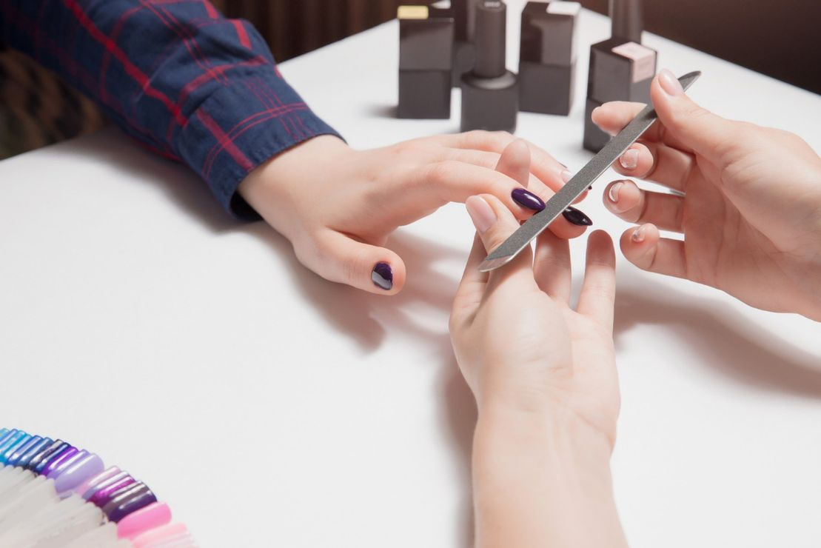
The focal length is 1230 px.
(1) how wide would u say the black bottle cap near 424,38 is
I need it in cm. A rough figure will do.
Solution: 4
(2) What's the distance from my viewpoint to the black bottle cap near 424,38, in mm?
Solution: 800
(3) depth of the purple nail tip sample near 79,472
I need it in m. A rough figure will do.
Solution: 0.55
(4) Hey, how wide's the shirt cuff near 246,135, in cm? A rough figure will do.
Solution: 8
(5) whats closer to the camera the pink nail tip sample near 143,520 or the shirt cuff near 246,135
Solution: pink nail tip sample
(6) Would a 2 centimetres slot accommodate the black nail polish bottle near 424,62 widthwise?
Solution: No.
